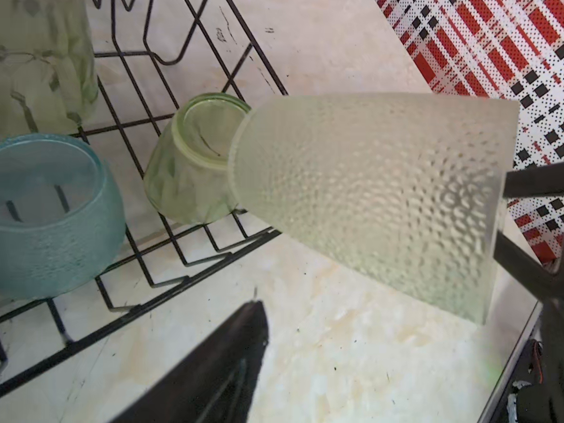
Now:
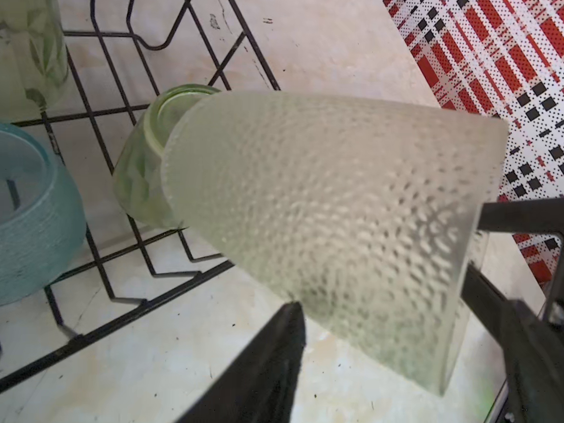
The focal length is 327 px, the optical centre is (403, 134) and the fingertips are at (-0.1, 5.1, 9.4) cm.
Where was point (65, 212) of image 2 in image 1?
[112, 209]
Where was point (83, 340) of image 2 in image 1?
[136, 311]
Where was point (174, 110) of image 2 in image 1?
[195, 117]
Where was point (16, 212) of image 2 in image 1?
[78, 207]
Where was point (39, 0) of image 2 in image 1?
[78, 28]
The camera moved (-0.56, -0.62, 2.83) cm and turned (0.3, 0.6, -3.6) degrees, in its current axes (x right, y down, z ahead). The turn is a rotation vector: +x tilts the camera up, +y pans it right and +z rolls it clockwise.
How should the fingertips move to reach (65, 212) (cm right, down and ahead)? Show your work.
Same point in image 1: (112, 209)
Lens distortion: small
Without the rotation = (112, 209) rotated by (-0.3, -0.6, 3.6) degrees = (101, 193)
Disparity in x = 101 - 65 = 36 px
Pixels from centre = 101 - 403 = -302 px
Depth = (focal length * move right - pixels from centre * move ahead) / disparity = (327 * (-0.56) - (-302) * 2.83) / 36 = (-183.12 - (-854.66)) / 36 = 671.54 / 36 = 18.7 cm
Right of the camera ≈ -19.4 cm
Down from the camera ≈ 4.2 cm
From the fingertips = (right, down, depth) - fingertips = (-19.4, 4.2, 18.7) - (-0.1, 5.1, 9.4) = (-19.3, -0.9, 9.3) cm
Would closing now pinch that exact spot? no
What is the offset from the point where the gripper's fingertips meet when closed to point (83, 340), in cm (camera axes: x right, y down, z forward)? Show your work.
Same point in image 1: (136, 311)
Lens distortion: small
Without the rotation = (136, 311) rotated by (-0.3, -0.6, 3.6) degrees = (119, 297)
Disparity in y = 297 - 340 = -43 px
Pixels from centre = 297 - 134 = 163 px
Depth = (focal length * move down - pixels from centre * move ahead) / disparity = (327 * (-0.62) - 163 * 2.83) / (-43) = (-202.74 - 461.29) / (-43) = -664.03 / (-43) = 15.4 cm
Right of the camera ≈ -15.2 cm
Down from the camera ≈ 9.1 cm
From the fingertips = (right, down, depth) - fingertips = (-15.2, 9.1, 15.4) - (-0.1, 5.1, 9.4) = (-15.1, 4.0, 6.0) cm
Would closing now pinch that exact spot? no
